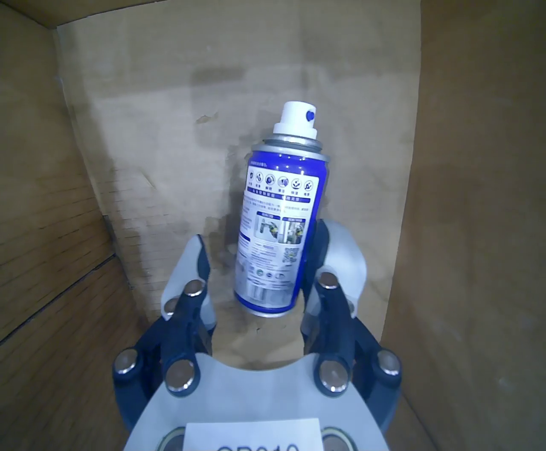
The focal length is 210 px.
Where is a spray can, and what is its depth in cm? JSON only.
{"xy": [287, 174], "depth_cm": 9.4}
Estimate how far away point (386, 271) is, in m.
0.173
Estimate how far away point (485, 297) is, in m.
0.094
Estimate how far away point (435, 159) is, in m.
0.117
